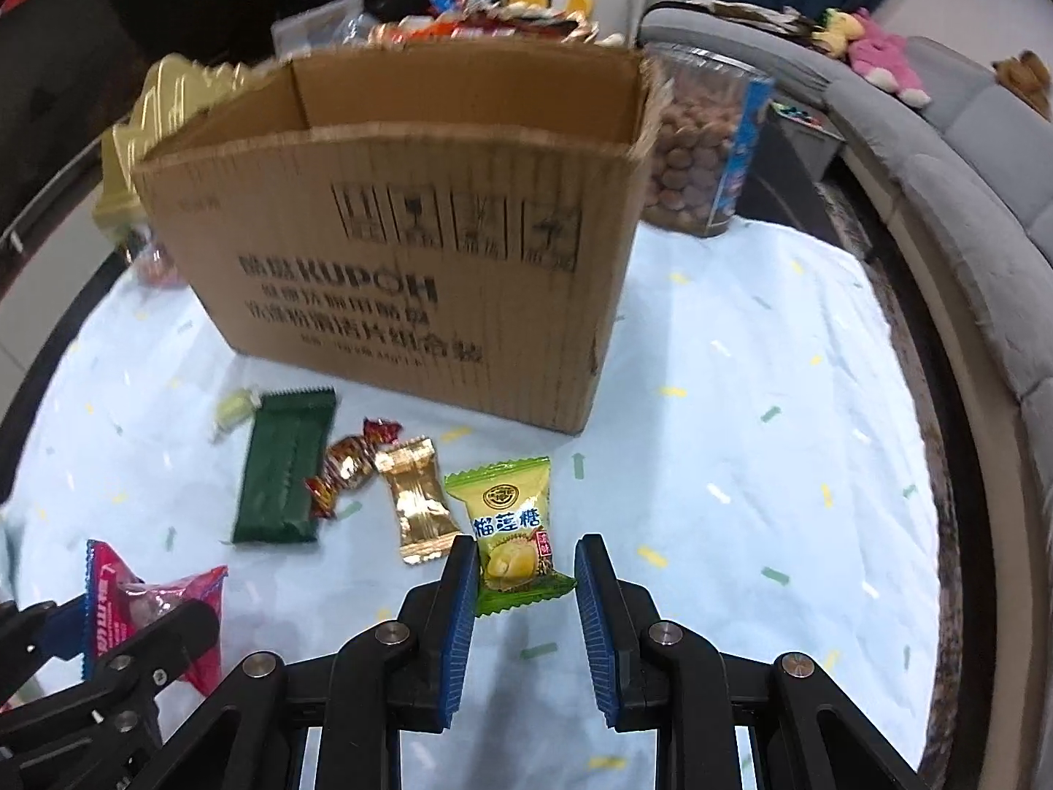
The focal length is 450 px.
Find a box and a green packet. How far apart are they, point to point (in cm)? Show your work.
Box: at (420, 218), depth ≈ 12.6 cm
Green packet: at (506, 499), depth ≈ 12.0 cm
Difference across the image ≈ 8.8 cm
Depth difference = 12.6 − 12.0 = 0.6 cm
Distance = √(difference across the image² + depth difference²) = √(8.8² + 0.6²) = 8.8 cm
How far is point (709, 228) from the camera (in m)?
0.303
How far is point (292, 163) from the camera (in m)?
0.114
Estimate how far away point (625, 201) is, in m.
0.107
